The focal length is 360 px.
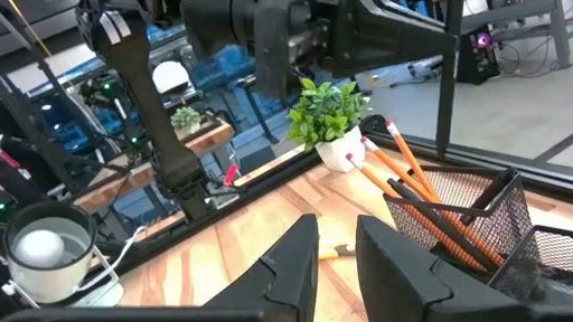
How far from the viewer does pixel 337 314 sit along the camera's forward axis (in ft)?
1.178

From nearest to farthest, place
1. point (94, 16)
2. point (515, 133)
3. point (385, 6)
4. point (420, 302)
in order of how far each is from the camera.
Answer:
1. point (420, 302)
2. point (385, 6)
3. point (94, 16)
4. point (515, 133)

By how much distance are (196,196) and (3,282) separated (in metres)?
0.341

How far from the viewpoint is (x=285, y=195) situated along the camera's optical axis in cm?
69.1

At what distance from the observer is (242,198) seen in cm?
73.0

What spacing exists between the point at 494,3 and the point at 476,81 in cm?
80.3

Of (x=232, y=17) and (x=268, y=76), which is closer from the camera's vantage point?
(x=268, y=76)

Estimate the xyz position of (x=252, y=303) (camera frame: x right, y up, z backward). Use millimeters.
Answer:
(-5, -23, -58)

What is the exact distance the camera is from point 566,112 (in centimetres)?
209.5

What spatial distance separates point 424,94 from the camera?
355.6 centimetres

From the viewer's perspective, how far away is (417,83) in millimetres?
4015

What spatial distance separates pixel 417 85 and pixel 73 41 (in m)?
3.749

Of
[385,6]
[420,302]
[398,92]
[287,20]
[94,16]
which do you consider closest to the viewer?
[420,302]

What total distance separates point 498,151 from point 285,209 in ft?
6.181

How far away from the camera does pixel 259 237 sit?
585mm

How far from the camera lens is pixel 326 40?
0.238 m

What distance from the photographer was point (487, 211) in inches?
10.02

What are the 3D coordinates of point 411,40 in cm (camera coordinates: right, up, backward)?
(8.2, 7.9, -23.4)

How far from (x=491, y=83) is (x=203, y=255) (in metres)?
3.191

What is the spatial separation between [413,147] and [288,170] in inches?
10.54

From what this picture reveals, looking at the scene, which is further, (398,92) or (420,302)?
(398,92)

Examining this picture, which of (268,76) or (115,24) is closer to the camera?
(268,76)

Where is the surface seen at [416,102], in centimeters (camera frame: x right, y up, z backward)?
(125.8, 56.7, -345.2)
